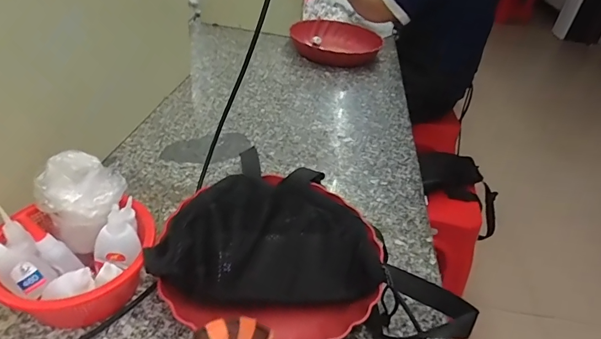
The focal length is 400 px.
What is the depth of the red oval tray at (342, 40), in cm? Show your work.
Opposite edges: (289, 35), (381, 48)
Physical size ≈ 24.4 cm
Size in the image = √((381 - 289)² + (48 - 35)²) = 93 px
Depth = focal length × physical size / size in the image = 400 × 24.4 / 93 = 104.9 cm
